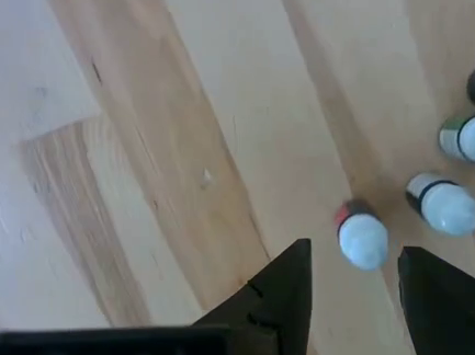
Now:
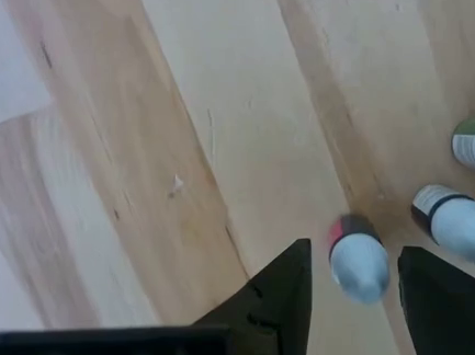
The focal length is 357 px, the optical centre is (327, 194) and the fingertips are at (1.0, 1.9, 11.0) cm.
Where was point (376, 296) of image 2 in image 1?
[377, 264]
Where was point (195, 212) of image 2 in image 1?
[222, 200]
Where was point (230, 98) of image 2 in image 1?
[251, 104]
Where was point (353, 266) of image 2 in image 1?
[358, 241]
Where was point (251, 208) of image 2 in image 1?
[270, 197]
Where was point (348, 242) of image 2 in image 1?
[353, 221]
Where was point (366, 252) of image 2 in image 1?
[368, 229]
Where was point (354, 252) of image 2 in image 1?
[358, 230]
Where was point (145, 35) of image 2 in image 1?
[177, 51]
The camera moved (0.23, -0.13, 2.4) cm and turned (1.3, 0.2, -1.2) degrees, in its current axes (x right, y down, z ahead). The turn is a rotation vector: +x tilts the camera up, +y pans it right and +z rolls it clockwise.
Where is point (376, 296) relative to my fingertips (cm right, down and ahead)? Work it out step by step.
Match in image 1: (377, 264)
Lens distortion: small
Without the rotation = (377, 264) rotated by (-1.3, -0.2, 1.2) degrees = (374, 273)
Disparity in y = 273 − 296 = -23 px
Pixels from centre = 273 − 194 = 79 px
Depth = (focal length × move down − pixels from centre × move ahead) ÷ disparity = (357 × (-0.13) − 79 × 2.4) ÷ (-23) = (-46.41 − 189.6) ÷ (-23) = -236.01 ÷ (-23) = 10.3 cm
Right of the camera = (x − centre x) × depth ÷ focal length = (376 − 327) × 10.3 ÷ 357 = 1.4 cm
Down from the camera = (y − centre y) × depth ÷ focal length = (296 − 194) × 10.3 ÷ 357 = 2.9 cm
Offset = (right, down, depth) − fingertips = (1.4, 2.9, 10.3) − (1.0, 1.9, 11.0) = (0.4, 1.0, -0.7) cm
Between the fingers? yes
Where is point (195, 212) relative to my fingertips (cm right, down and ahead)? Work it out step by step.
Match in image 1: (222, 200)
Lens distortion: small
Without the rotation = (222, 200) rotated by (-1.3, -0.2, 1.2) degrees = (220, 206)
Disparity in x = 220 − 195 = 25 px
Pixels from centre = 220 − 327 = -107 px
Depth = (focal length × move right − pixels from centre × move ahead) ÷ disparity = (357 × 0.23 − (-107) × 2.4) ÷ 25 = (82.11 − (-256.8)) ÷ 25 = 338.91 ÷ 25 = 13.6 cm
Right of the camera = (x − centre x) × depth ÷ focal length = (195 − 327) × 13.6 ÷ 357 = -5.0 cm
Down from the camera = (y − centre y) × depth ÷ focal length = (212 − 194) × 13.6 ÷ 357 = 0.7 cm
Offset = (right, down, depth) − fingertips = (-5.0, 0.7, 13.6) − (1.0, 1.9, 11.0) = (-6.0, -1.2, 2.6) cm
Between the fingers? no
